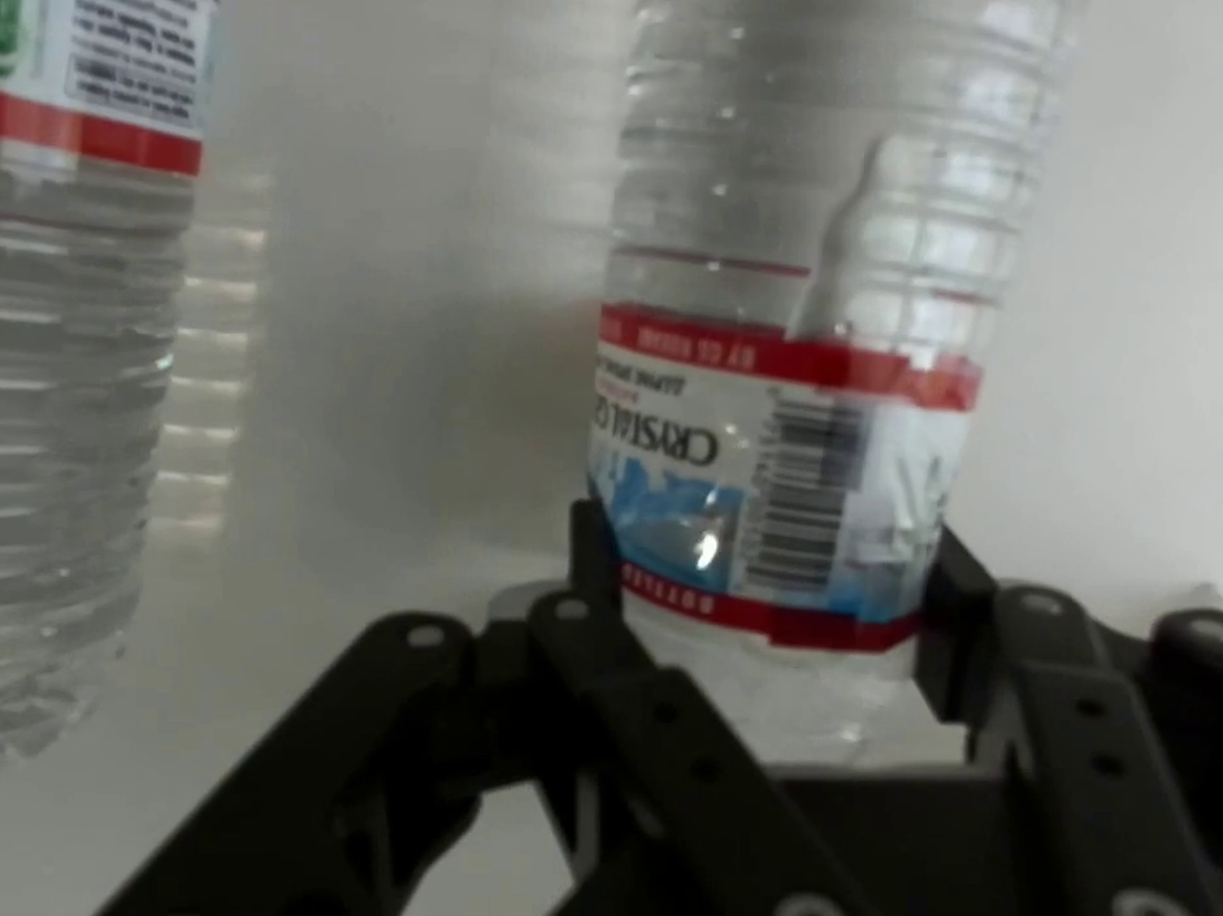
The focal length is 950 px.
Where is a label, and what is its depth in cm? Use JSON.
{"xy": [777, 443], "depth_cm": 12.9}
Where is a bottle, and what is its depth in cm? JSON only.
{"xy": [841, 118], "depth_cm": 11.9}
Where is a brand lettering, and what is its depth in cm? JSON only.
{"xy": [662, 437], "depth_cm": 13.6}
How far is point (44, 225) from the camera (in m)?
0.12
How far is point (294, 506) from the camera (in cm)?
19.2
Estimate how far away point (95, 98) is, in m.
0.12
